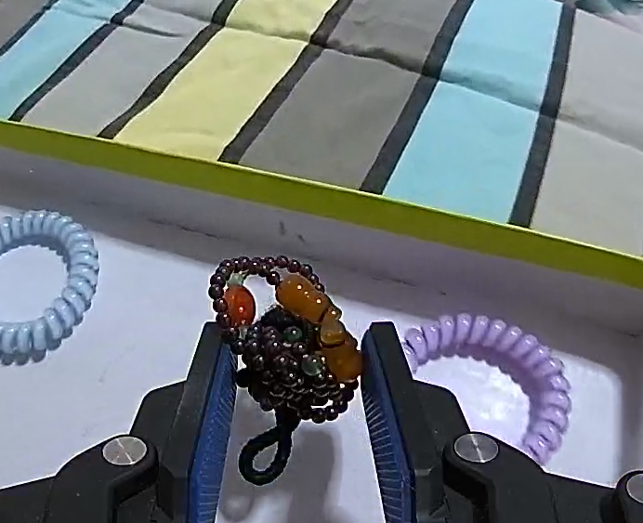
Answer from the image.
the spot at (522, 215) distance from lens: 7.4 inches
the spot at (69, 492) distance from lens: 2.8 inches
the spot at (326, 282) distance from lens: 6.8 inches
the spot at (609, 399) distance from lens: 5.9 inches
